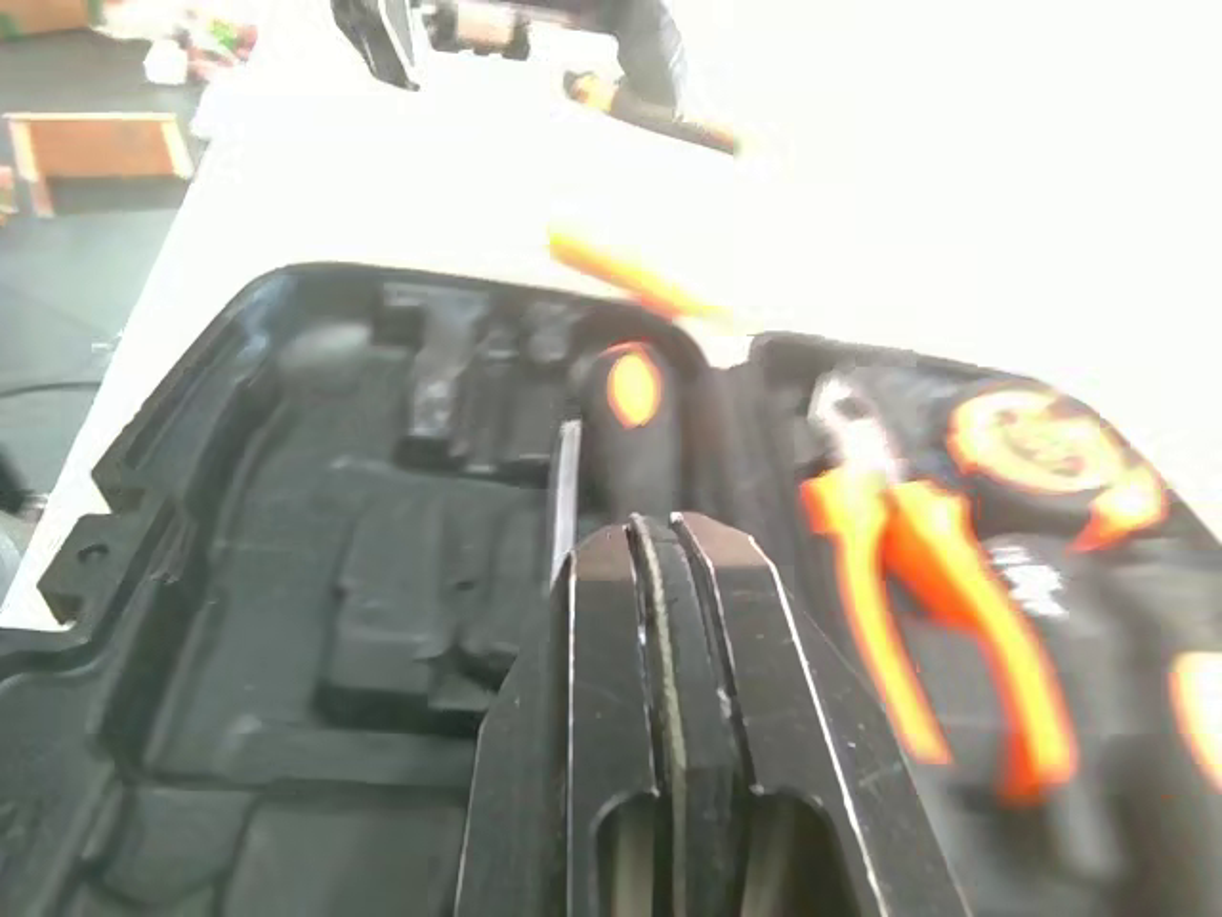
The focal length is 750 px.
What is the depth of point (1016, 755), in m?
0.158
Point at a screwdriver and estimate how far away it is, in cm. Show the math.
Position in the image: (631, 386)
Opposite edges: (589, 434), (678, 428)
Size in pixels = sqrt((678 - 589)**2 + (434 - 428)**2) = 89 px
Physical size ~ 2.5 cm
Depth = focal length * physical size / size in pixels = 750 * 2.5 / 89 = 21.1 cm
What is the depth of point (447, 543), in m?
0.173
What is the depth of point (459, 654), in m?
0.152
